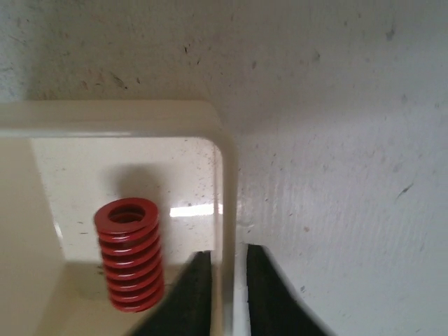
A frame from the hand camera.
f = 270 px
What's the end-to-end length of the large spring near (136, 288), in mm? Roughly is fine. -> About 57 mm.
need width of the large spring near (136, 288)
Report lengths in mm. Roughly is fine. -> About 27 mm.
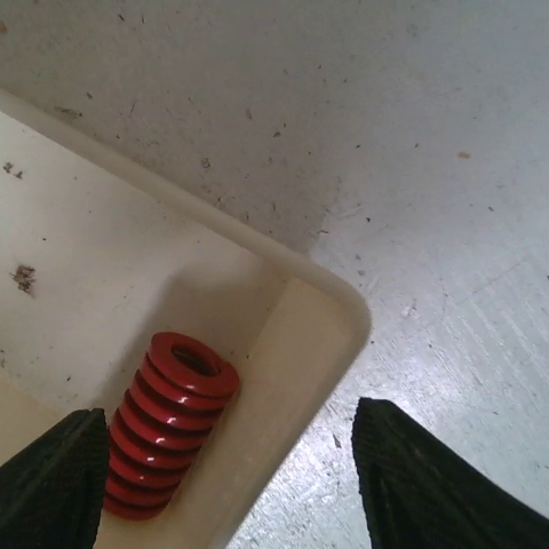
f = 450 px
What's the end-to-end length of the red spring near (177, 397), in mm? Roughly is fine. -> About 56 mm.
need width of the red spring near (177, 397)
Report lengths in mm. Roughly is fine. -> About 27 mm.
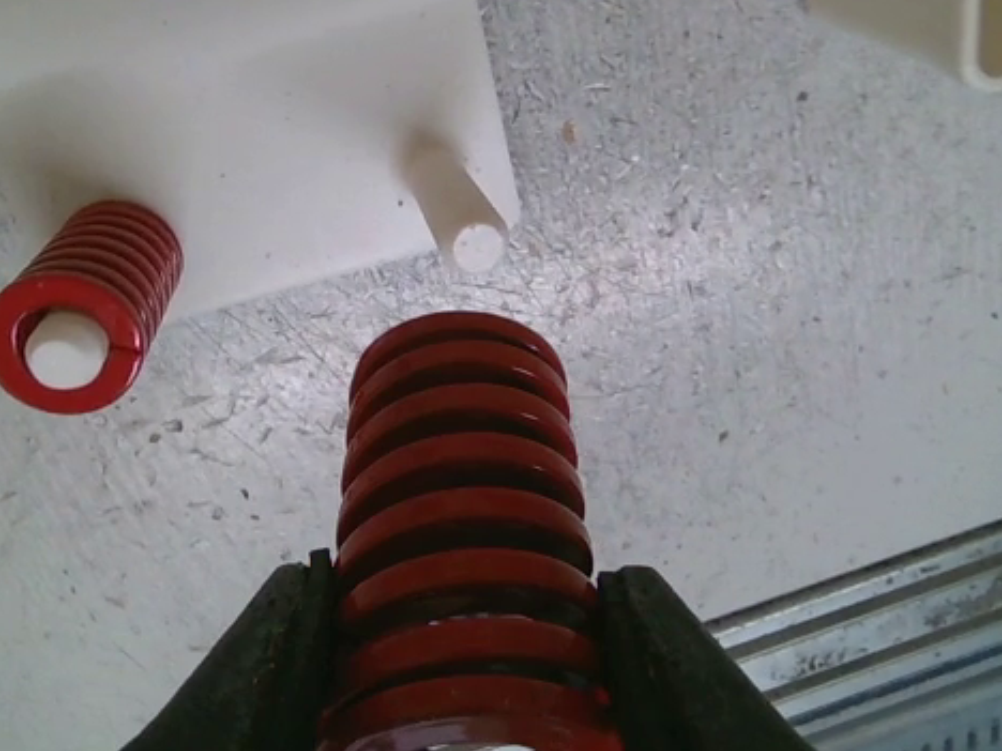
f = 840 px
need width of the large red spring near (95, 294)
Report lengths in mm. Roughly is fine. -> About 29 mm.
